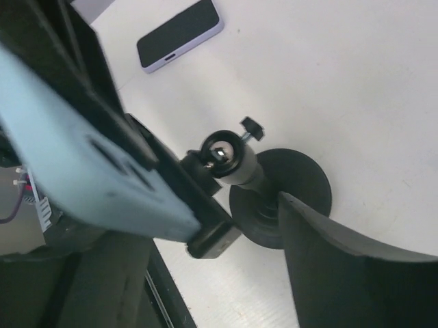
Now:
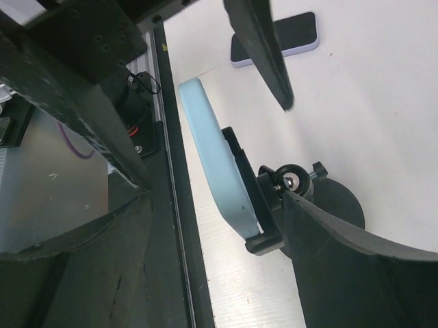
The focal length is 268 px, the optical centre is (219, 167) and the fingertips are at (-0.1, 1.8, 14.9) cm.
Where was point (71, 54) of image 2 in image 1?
out of view
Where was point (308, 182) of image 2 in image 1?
[243, 146]
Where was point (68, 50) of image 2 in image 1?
out of view
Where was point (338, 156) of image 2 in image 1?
[279, 123]
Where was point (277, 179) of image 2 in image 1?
[205, 155]
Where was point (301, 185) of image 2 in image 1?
[236, 152]
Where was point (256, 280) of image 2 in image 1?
[240, 287]
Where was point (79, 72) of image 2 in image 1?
out of view
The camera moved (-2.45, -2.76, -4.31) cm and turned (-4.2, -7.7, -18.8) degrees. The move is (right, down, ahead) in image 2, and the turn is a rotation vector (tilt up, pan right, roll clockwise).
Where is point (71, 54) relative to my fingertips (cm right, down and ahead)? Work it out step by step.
Match in image 1: out of view, so can't triangulate
Depth ≈ 13.2 cm
Right of the camera ≈ -7.4 cm
Down from the camera ≈ -5.7 cm
From the fingertips = (right, down, depth) - fingertips = (-7.4, -5.7, 13.2) - (-0.1, 1.8, 14.9) = (-7.3, -7.5, -1.7) cm
Would the fingertips close on that exact spot? no
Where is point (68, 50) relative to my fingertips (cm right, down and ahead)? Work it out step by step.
Match in image 1: out of view, so can't triangulate
Depth ≈ 13.1 cm
Right of the camera = (x - centre x) * depth / focal length = (68 - 219) * 13.1 / 268 = -7.4 cm
Down from the camera = (y - centre y) * depth / focal length = (50 - 167) * 13.1 / 268 = -5.7 cm
From the fingertips = (right, down, depth) - fingertips = (-7.4, -5.7, 13.1) - (-0.1, 1.8, 14.9) = (-7.3, -7.5, -1.8) cm
Would the fingertips close on that exact spot? no
